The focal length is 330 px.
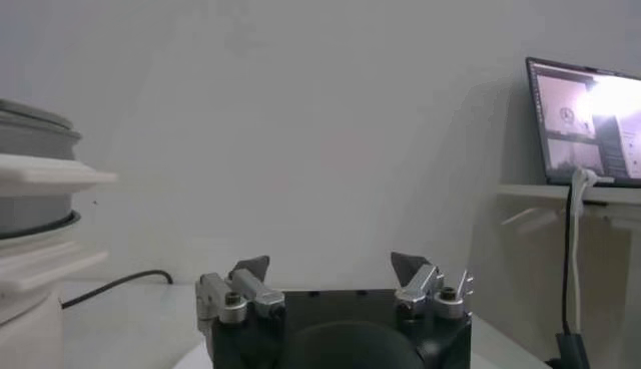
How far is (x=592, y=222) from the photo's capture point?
57.0 cm

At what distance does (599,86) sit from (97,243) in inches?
37.92

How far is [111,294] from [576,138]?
83.1 centimetres

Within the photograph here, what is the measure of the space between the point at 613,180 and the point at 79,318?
74.2 centimetres

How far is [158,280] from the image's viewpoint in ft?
1.725

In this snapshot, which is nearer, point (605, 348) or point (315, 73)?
point (315, 73)

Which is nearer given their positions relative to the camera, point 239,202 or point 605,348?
point 239,202

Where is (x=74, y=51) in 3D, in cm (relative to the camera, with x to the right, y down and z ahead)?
(-37.2, -20.0, 48.4)

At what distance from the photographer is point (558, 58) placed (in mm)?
674

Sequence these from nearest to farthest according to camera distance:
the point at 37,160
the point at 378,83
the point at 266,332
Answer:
the point at 266,332 < the point at 37,160 < the point at 378,83

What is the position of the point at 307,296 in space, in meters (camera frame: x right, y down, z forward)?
(-0.008, 0.056, 0.166)

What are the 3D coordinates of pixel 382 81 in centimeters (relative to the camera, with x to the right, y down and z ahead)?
(10.5, -18.8, 59.2)

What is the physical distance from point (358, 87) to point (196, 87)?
271mm

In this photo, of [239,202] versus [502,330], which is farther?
[502,330]

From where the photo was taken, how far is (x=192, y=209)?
1.738ft

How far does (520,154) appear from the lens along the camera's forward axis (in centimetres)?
64.9

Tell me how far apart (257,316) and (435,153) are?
54.0 centimetres

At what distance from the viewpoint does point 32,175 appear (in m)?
0.168

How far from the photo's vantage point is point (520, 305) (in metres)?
0.648

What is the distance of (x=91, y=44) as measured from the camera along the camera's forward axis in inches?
19.20

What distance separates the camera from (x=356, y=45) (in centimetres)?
58.0

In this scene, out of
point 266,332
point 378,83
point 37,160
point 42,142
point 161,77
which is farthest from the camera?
point 378,83

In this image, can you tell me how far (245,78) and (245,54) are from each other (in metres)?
0.039
